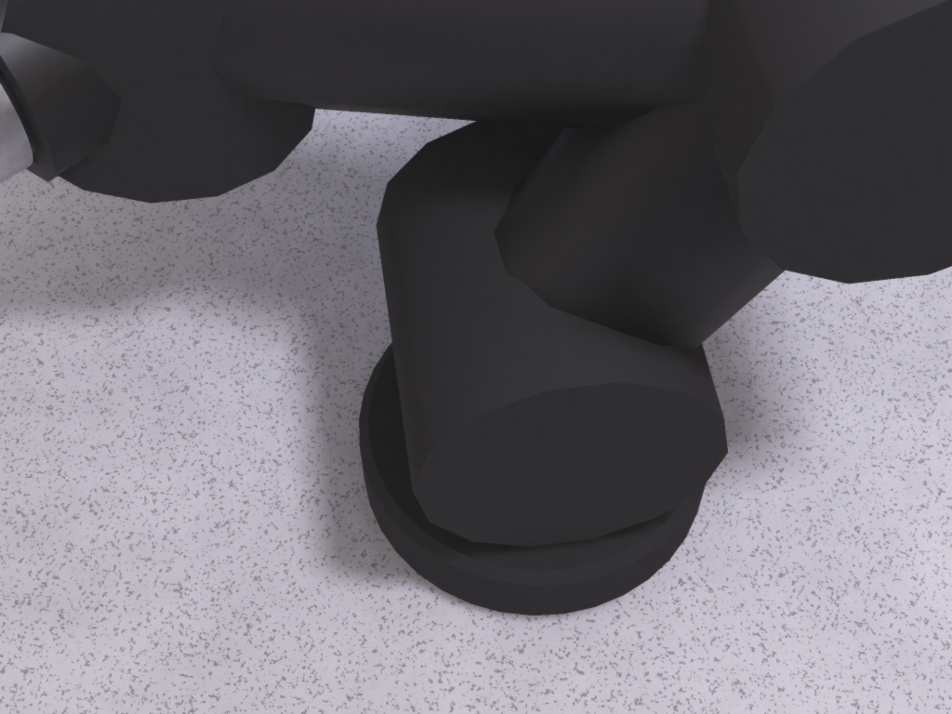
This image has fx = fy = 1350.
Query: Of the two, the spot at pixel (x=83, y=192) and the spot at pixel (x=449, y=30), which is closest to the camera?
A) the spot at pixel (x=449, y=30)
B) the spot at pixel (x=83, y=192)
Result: A
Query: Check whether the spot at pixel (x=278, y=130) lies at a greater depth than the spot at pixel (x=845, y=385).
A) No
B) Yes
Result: A
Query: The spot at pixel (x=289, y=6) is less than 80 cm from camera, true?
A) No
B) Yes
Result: B
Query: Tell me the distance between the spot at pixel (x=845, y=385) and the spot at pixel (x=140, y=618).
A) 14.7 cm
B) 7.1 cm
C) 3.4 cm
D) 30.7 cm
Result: D
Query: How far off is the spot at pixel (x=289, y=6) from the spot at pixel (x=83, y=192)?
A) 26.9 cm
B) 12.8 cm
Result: A
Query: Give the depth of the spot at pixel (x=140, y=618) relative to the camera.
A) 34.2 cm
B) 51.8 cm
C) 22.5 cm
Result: B
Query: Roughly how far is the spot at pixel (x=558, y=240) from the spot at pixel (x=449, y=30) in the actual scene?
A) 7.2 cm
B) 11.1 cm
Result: A
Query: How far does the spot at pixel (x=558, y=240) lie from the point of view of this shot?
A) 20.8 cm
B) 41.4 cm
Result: B
